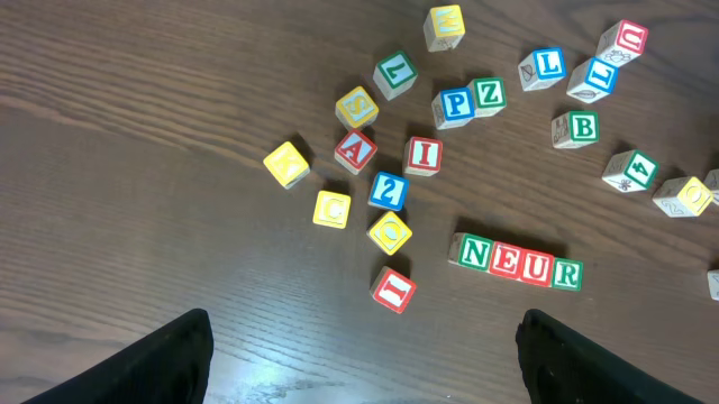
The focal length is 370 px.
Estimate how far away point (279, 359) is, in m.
0.342
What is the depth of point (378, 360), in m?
0.349
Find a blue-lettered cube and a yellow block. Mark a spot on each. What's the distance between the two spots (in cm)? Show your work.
Blue-lettered cube: pixel (543, 69), depth ~ 35.5 cm
Yellow block: pixel (390, 233), depth ~ 32.9 cm
Offset across the image ~ 22.0 cm
Depth offset = 35.5 - 32.9 = 2.6 cm
Total distance = sqrt(offset across the image**2 + depth offset**2) = sqrt(22.0**2 + 2.6**2) = 22.2 cm
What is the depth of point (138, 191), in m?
0.342
